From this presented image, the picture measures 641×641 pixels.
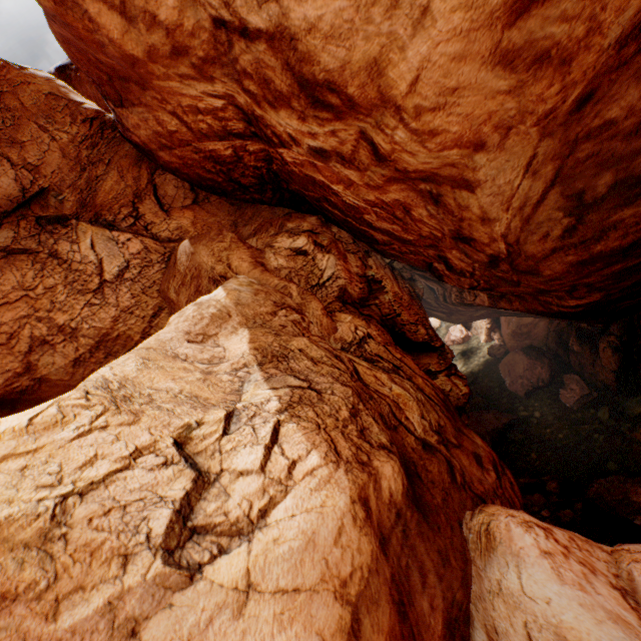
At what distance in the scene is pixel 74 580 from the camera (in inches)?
177

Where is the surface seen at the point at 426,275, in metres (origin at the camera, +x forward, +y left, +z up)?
(17.44, -5.75, 2.42)

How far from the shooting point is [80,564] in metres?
4.61

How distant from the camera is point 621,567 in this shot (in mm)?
5027

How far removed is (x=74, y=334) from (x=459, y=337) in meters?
34.7

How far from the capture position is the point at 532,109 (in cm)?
738

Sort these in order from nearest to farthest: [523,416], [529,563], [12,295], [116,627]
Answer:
1. [116,627]
2. [529,563]
3. [12,295]
4. [523,416]

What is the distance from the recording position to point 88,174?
15.5 m

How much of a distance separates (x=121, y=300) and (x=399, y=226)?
1164 centimetres

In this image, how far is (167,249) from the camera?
49.8ft

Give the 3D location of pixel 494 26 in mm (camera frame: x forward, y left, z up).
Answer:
(6277, -3403, 5758)

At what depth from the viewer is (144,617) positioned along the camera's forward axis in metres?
4.44

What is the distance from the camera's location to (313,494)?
5352mm

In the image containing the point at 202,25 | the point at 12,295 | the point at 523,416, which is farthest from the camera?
the point at 523,416

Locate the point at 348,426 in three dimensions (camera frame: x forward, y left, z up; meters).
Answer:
(6.57, -0.56, -2.16)

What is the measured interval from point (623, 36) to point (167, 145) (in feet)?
49.0

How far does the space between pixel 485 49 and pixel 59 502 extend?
446 inches

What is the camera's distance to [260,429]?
620 cm

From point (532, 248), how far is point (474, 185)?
2.78 metres

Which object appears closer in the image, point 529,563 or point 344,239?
point 529,563

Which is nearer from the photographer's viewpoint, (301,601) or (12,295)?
(301,601)

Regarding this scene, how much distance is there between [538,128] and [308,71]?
224 inches

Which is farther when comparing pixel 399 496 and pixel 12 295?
pixel 12 295
